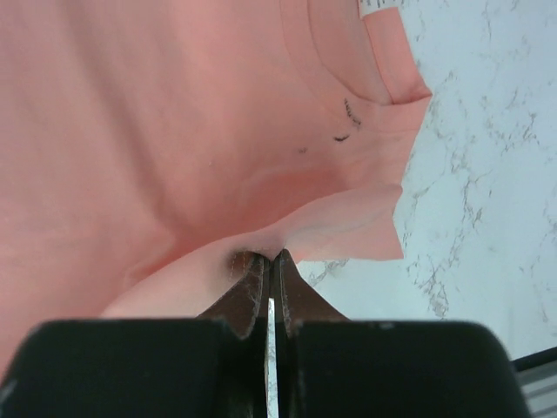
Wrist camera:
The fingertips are 118 mm off the table.
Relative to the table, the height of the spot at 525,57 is 0 mm.
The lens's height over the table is 257 mm.
